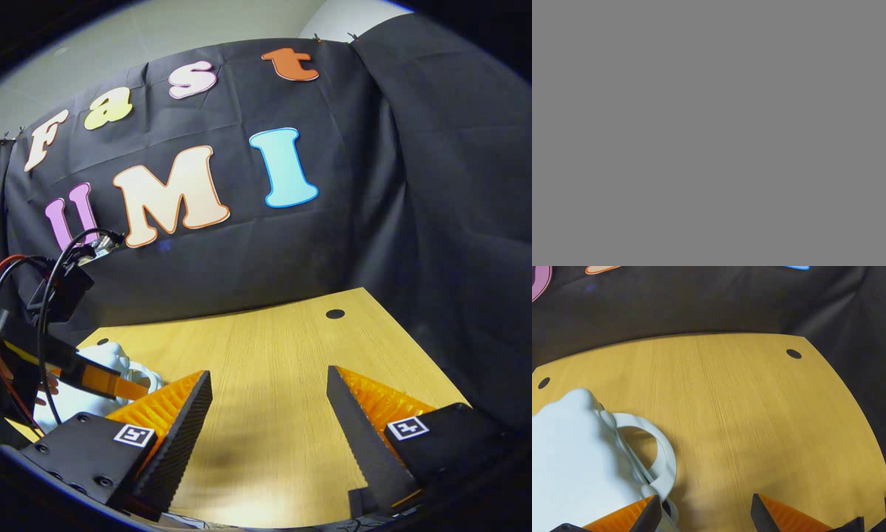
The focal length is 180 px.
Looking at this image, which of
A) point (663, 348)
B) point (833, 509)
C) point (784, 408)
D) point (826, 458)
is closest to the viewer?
point (833, 509)

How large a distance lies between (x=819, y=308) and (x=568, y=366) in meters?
0.836

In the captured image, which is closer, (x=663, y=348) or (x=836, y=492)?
(x=836, y=492)

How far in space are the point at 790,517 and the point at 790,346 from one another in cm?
61.0

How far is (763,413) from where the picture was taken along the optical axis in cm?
37.2

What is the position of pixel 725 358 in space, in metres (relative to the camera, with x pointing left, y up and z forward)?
(-0.046, 0.125, 0.480)

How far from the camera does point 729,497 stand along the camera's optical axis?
0.251 m

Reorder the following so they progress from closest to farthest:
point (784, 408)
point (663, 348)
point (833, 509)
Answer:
point (833, 509) → point (784, 408) → point (663, 348)

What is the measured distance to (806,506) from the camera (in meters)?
0.237

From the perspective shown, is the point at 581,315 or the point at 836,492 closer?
the point at 836,492

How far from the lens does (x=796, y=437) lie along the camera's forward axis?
1.107 feet

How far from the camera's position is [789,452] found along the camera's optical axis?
1.028 feet

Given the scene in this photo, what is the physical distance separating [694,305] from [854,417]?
0.570 metres

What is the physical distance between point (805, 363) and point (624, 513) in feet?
1.946

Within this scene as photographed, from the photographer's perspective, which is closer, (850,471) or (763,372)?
(850,471)

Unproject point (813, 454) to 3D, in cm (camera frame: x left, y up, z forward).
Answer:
(-21.7, -12.0, 30.9)

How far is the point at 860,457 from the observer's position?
30.5cm

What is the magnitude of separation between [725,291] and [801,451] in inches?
19.51

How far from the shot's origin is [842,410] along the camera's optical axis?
393 millimetres

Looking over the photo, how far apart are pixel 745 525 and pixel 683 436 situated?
0.212 m

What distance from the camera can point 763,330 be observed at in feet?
1.853

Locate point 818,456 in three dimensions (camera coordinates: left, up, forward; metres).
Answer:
(-0.229, -0.126, 0.306)

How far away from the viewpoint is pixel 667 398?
1.243 feet
